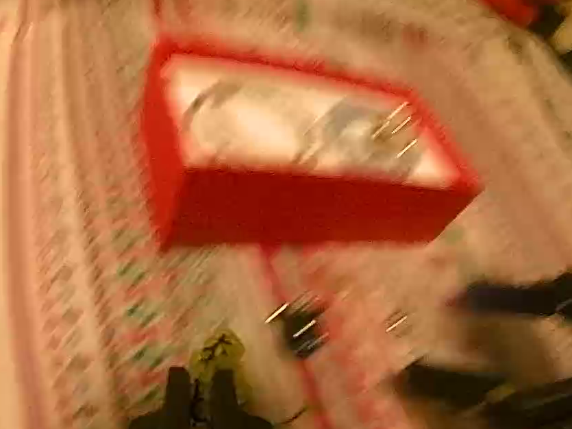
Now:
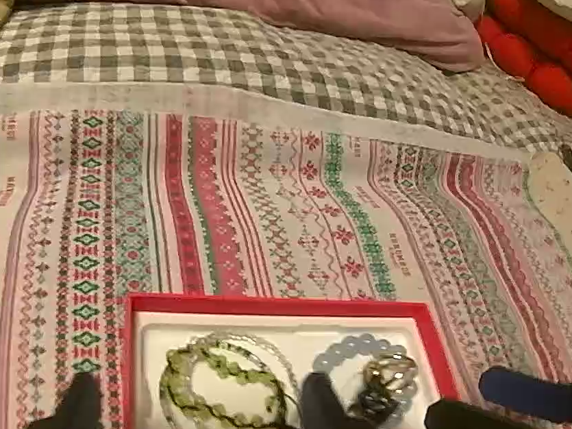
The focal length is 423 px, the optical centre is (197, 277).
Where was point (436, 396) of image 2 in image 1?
[437, 165]
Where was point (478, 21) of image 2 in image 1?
out of view
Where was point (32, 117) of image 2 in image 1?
out of view
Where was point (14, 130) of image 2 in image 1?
out of view
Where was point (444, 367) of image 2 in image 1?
[438, 139]
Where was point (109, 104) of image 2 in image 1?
out of view
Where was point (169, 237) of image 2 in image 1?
hidden
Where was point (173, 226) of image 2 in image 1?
hidden
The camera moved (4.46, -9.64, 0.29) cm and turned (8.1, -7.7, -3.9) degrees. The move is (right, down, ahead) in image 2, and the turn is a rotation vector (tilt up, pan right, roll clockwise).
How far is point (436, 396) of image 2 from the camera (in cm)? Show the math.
Same point in image 1: (437, 165)
Lens distortion: too large to triangulate
Depth by eye: about 20.8 cm
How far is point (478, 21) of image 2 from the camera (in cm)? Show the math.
Same point in image 1: out of view, so can't triangulate
Depth by eye: about 68.1 cm
